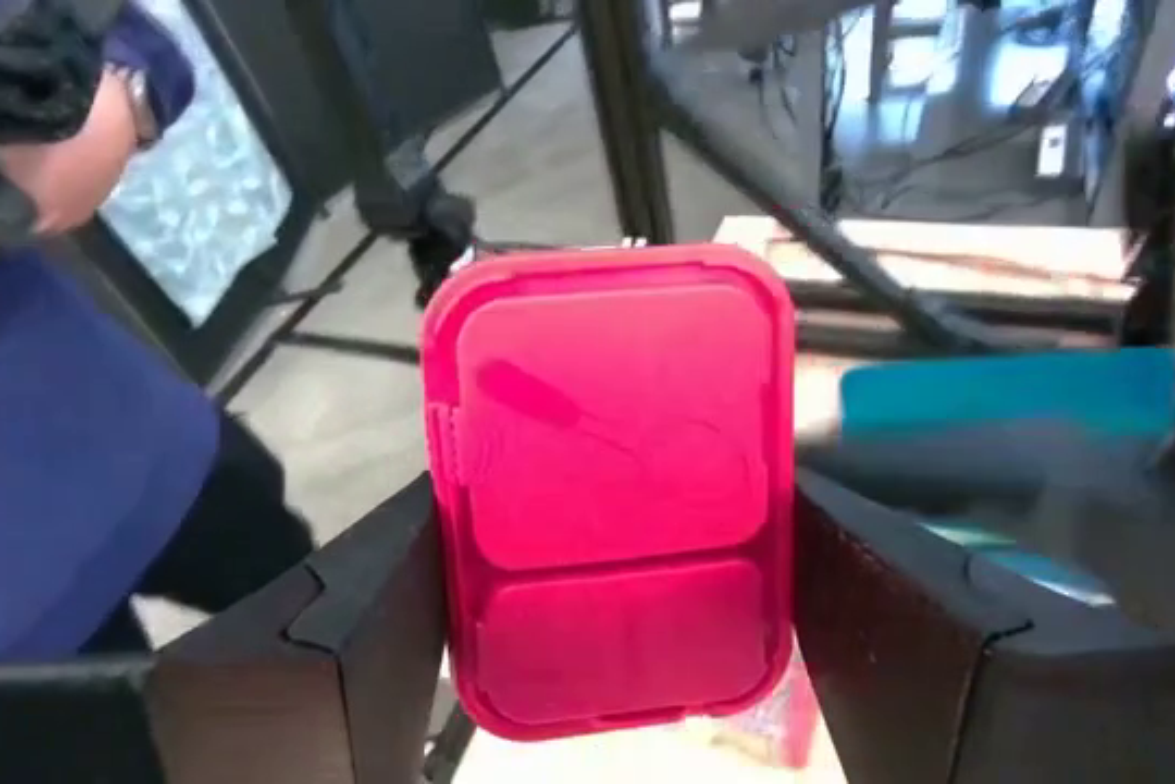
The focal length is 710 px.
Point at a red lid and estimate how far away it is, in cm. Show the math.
Pixel: (608, 491)
Opposite edges: (602, 248), (626, 729)
Size in pixels = √((626 − 602)² + (729 − 248)²) = 482 px
Real size ≈ 6.3 cm
Distance from the camera = focal length × real size / size in pixels = 710 × 6.3 / 482 = 9.3 cm
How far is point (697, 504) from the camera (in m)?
0.09
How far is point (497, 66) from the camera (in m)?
3.37
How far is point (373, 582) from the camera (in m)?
0.07
